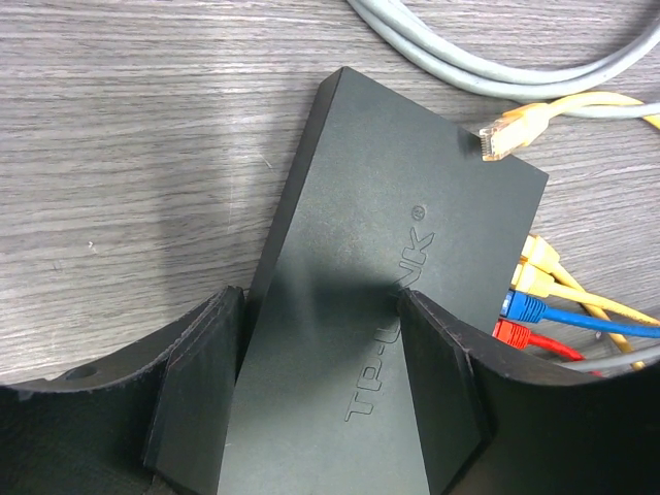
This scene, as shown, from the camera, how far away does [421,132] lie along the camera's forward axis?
142mm

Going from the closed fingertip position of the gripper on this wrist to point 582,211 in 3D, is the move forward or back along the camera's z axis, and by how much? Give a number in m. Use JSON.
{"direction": "forward", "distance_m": 0.062}

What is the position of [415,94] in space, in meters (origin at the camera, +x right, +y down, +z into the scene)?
(0.035, -0.065, 0.168)

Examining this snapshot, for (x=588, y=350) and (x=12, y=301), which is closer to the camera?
(x=12, y=301)

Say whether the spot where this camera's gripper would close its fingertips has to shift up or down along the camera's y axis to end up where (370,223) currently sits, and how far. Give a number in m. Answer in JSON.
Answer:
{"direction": "up", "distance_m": 0.027}

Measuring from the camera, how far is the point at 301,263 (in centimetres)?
13.5

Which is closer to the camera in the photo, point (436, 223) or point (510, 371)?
point (510, 371)

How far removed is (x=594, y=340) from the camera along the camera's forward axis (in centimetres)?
22.9

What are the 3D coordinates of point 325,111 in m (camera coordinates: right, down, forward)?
(-0.002, -0.046, 0.134)

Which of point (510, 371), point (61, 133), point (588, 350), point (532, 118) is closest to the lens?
point (510, 371)

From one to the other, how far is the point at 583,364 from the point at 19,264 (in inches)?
10.29

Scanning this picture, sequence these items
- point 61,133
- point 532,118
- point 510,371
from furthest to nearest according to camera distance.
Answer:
point 532,118
point 61,133
point 510,371

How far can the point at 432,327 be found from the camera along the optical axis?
10.5 cm

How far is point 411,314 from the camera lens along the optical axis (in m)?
0.13

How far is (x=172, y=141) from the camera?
139 millimetres

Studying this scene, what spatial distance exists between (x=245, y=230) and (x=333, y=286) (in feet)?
0.13

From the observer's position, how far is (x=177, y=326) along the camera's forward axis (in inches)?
4.08

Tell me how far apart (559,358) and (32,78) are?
26.3 centimetres

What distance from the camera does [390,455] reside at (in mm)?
156

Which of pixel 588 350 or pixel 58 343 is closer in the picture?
pixel 58 343

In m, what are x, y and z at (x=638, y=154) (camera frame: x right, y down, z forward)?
(0.168, -0.052, 0.219)

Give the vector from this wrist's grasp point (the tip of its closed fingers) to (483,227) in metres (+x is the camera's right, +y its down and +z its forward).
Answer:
(0.062, -0.027, 0.007)

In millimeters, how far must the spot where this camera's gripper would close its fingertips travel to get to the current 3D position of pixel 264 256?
26

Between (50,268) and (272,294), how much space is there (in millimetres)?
74

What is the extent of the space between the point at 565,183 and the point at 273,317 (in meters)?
0.16

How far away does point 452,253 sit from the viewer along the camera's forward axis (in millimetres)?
153

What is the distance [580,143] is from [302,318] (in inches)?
6.67
